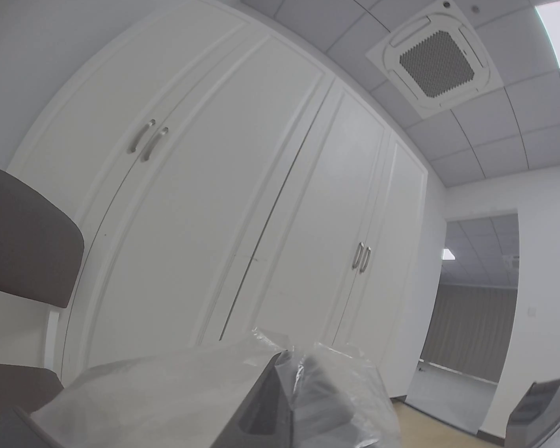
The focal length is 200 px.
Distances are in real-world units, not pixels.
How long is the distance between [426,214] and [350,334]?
2004mm

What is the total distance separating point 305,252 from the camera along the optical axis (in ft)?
2.104

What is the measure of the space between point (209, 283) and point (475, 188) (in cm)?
317.9

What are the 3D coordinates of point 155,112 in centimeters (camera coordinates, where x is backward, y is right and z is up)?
(-50.3, -35.2, 32.6)

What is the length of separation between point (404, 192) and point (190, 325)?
1.067 m

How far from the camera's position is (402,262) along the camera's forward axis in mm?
856

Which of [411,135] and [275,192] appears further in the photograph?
[411,135]

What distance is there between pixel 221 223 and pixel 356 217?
498 mm

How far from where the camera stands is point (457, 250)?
11.642ft

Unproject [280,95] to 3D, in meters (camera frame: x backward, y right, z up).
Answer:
(-0.689, -0.002, 0.467)

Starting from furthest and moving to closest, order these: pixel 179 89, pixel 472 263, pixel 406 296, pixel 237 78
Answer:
pixel 472 263 → pixel 406 296 → pixel 237 78 → pixel 179 89

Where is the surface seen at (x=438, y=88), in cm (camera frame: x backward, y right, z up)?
(-140.0, 142.3, 131.6)

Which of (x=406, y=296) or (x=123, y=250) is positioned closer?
(x=123, y=250)

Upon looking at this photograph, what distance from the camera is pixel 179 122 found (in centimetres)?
52.9

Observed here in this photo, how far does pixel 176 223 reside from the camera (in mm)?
496

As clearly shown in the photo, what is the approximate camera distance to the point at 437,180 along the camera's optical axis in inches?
91.58

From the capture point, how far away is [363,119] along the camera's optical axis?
86.8 centimetres

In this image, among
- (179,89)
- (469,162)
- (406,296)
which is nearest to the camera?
(179,89)

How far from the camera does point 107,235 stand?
1.369 feet

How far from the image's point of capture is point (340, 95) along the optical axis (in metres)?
0.826

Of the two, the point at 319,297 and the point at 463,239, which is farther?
the point at 463,239

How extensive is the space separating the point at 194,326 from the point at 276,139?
0.609 m

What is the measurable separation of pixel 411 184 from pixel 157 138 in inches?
44.68
